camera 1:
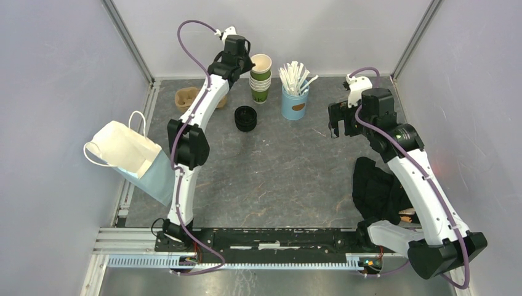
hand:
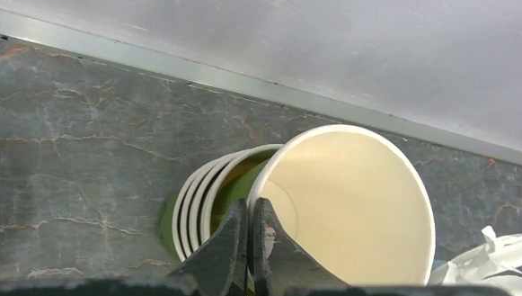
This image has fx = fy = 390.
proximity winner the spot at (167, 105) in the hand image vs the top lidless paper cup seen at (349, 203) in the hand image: The top lidless paper cup seen at (349, 203) in the hand image.
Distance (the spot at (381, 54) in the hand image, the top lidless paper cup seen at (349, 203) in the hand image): 20.6 centimeters.
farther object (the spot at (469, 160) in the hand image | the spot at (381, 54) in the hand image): The spot at (469, 160) in the hand image.
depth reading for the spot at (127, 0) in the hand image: 30.8 centimeters.
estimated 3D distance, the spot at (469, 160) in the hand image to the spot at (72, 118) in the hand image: 48.4 centimeters.
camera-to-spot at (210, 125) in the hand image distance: 37.4 centimeters.
